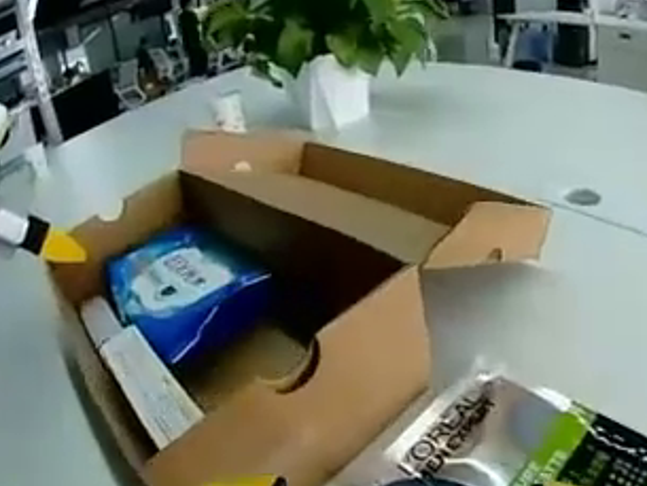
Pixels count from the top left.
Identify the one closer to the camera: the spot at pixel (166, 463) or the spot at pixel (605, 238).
The spot at pixel (166, 463)
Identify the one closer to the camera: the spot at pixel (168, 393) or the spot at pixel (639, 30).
The spot at pixel (168, 393)
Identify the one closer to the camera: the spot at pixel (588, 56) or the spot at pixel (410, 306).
The spot at pixel (410, 306)
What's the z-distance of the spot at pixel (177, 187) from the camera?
Around 41.6 centimetres
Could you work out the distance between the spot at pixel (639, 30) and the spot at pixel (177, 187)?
Around 311.6 centimetres
